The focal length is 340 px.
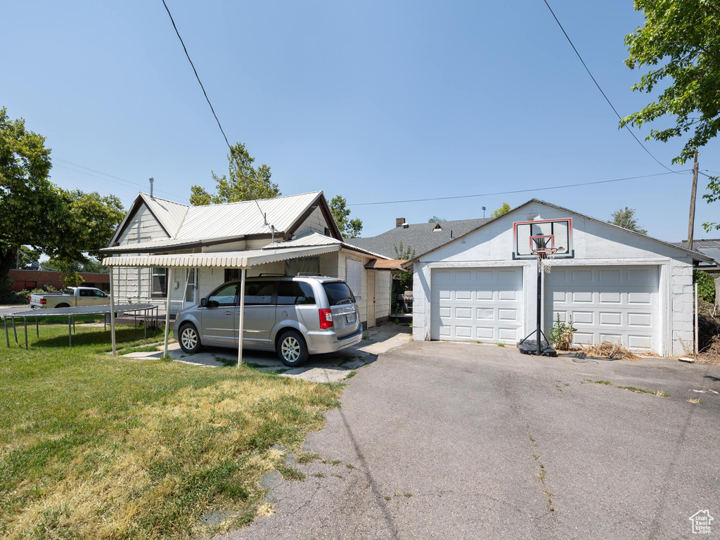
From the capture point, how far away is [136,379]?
5.80 metres

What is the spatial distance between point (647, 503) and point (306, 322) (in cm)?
560

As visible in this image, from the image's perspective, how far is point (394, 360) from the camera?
8031 mm

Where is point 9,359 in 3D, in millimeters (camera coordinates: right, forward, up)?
(-7606, 7320, -1945)

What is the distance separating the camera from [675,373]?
7.09 metres

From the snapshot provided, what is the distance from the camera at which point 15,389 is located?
17.2 ft

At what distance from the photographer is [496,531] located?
237cm

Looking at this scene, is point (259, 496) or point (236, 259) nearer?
point (259, 496)

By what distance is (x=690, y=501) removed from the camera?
2.74 metres

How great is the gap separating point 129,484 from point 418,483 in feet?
7.83

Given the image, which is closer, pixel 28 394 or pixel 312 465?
pixel 312 465

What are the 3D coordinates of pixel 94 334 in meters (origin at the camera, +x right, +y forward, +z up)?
(-8.96, 11.38, -2.17)

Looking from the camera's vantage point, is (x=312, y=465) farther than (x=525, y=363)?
No

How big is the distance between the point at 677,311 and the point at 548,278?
9.71ft

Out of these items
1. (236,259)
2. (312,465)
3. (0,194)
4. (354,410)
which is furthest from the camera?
(0,194)

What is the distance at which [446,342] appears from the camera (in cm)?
1055

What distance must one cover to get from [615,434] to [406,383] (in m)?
3.07

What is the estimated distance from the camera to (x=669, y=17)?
23.1ft

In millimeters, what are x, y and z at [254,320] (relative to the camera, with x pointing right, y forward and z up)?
(-2399, 7648, -1156)

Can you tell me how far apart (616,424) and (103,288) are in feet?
163

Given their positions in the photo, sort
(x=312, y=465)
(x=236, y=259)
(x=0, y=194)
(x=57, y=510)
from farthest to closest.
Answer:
(x=0, y=194) → (x=236, y=259) → (x=312, y=465) → (x=57, y=510)

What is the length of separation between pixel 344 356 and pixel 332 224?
8568 millimetres

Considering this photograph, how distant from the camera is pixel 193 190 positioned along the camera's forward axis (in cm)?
2767
